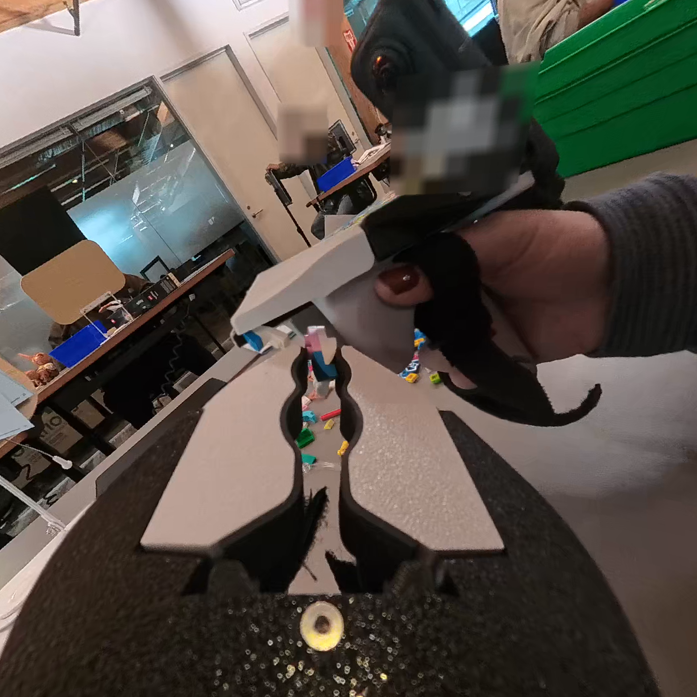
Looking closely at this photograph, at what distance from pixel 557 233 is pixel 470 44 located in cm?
9.5

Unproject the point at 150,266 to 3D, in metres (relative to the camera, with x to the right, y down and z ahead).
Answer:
(-1.487, -0.590, 2.611)

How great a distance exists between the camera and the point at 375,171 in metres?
2.62

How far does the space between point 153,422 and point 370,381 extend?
652 mm

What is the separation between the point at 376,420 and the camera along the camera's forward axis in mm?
92

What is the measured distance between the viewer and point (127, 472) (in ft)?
0.23

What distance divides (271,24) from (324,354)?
560.9cm

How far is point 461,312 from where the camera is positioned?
142mm

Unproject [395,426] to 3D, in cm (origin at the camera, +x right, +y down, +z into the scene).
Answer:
(1.1, 2.0, 9.0)

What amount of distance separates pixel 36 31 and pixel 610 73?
455.1 cm

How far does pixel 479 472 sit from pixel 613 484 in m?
0.14

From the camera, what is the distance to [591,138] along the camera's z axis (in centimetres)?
47.2

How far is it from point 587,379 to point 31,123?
14.462 ft

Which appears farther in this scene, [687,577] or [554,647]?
[687,577]

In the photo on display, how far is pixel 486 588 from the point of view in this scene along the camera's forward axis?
57mm

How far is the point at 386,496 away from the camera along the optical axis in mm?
71

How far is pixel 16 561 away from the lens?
0.45 m

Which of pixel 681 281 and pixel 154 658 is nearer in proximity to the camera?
pixel 154 658

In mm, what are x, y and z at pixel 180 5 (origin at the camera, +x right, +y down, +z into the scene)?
(-1703, -3376, 3733)

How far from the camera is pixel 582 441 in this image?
20.0 cm

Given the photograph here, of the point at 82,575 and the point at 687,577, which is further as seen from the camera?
the point at 687,577
